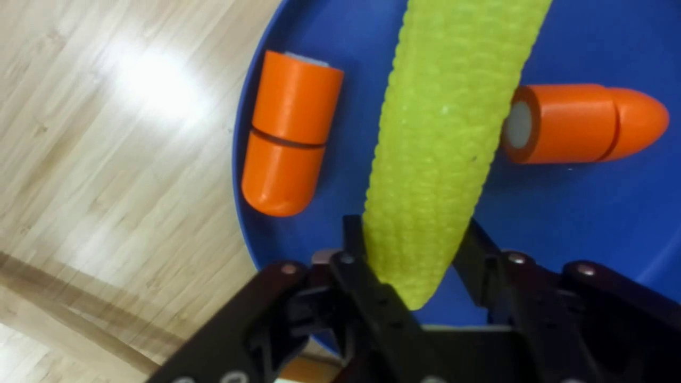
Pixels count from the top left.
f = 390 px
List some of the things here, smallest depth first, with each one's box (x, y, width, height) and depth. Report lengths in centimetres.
- orange toy carrot piece: [242, 51, 101, 166], 15.1 cm
- orange toy carrot piece: [502, 85, 166, 78], 16.4 cm
- blue plate: [232, 0, 449, 325], 21.8 cm

